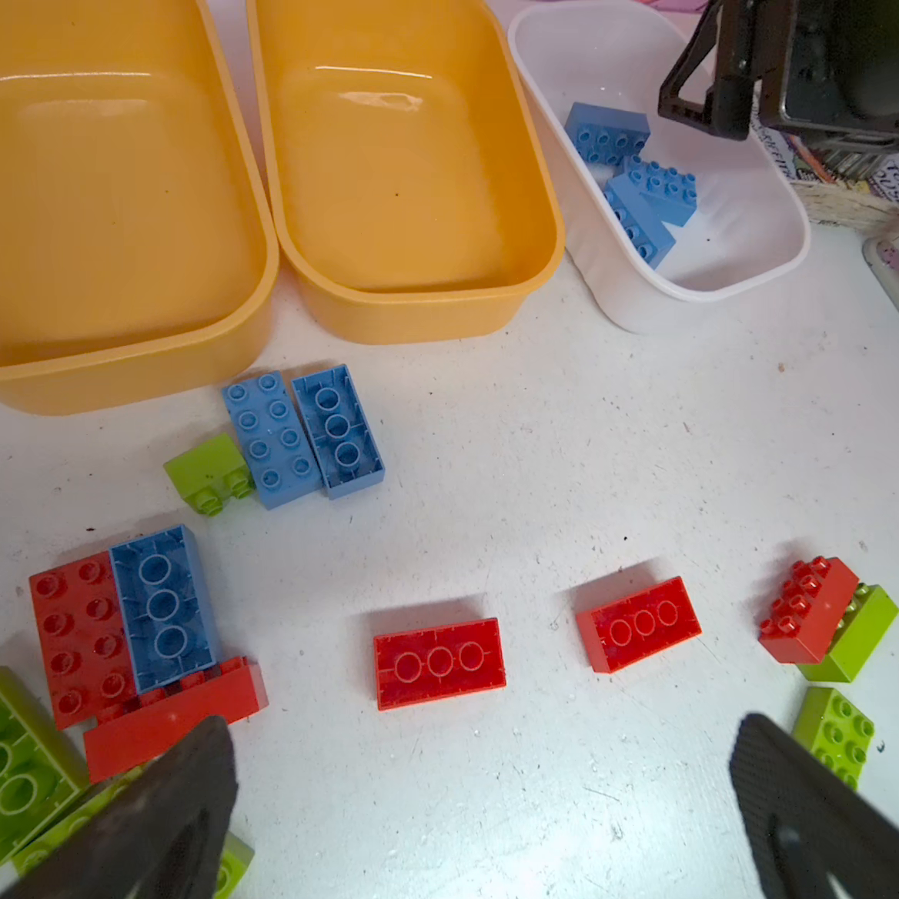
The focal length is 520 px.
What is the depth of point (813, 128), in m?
0.230
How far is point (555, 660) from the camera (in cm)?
29.4
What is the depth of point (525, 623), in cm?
29.6
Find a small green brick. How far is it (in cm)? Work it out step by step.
Pixel: (211, 472)
Edges: (195, 448), (225, 502)
Apparent size = √((225 - 195)² + (502 - 448)²) = 62 px
Physical size ≈ 2.9 cm
Depth = focal length · physical size / apparent size = 520 · 2.9 / 62 = 24.3 cm
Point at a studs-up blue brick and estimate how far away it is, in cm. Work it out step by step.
Pixel: (262, 412)
Edges: (249, 379), (295, 498)
Apparent size = √((295 - 249)² + (498 - 379)²) = 128 px
Physical size ≈ 6.7 cm
Depth = focal length · physical size / apparent size = 520 · 6.7 / 128 = 27.2 cm
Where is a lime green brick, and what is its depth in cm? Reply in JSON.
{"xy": [5, 771], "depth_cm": 20.6}
